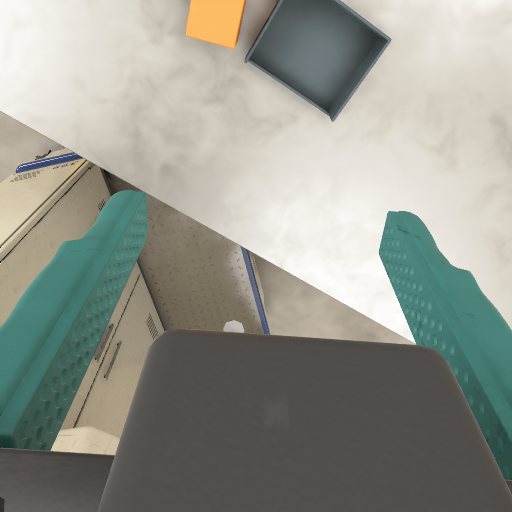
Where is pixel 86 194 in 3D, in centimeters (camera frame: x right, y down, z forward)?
(-42.7, -15.5, 122.8)

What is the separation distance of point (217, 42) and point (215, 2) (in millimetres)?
42

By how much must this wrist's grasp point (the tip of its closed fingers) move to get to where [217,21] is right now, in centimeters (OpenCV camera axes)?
(-4.8, -26.1, 39.8)

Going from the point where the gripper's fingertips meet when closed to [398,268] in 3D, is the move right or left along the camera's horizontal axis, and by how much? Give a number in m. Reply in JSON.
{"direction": "right", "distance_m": 0.040}

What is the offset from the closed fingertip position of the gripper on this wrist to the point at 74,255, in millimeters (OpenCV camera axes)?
(-49, 11, -46)

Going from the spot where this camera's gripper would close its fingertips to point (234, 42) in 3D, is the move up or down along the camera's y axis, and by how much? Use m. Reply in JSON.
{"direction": "up", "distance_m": 0.241}

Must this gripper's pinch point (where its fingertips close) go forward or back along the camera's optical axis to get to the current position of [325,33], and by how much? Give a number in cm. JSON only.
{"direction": "forward", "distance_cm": 46.7}

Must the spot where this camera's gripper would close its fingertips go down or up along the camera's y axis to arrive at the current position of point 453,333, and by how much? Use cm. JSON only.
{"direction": "down", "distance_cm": 2.8}

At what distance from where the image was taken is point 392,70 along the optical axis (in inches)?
25.96

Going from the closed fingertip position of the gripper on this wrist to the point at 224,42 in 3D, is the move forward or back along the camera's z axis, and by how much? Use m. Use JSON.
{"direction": "forward", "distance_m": 0.409}

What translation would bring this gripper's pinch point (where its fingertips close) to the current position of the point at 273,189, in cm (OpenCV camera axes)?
(2.3, -9.1, 57.9)

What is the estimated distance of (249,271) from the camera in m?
1.546

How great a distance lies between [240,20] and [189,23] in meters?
0.060

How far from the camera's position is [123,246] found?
0.137 m

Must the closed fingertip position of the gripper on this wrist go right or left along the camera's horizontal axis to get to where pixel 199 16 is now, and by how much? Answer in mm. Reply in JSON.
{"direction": "left", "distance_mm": 69}

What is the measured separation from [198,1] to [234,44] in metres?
0.060

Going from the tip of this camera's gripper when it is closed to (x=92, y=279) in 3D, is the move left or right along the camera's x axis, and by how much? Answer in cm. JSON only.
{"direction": "left", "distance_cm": 4.2}

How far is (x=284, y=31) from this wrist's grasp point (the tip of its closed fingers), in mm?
545

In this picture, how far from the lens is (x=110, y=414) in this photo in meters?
1.139

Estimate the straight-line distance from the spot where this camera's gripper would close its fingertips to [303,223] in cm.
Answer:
61.2
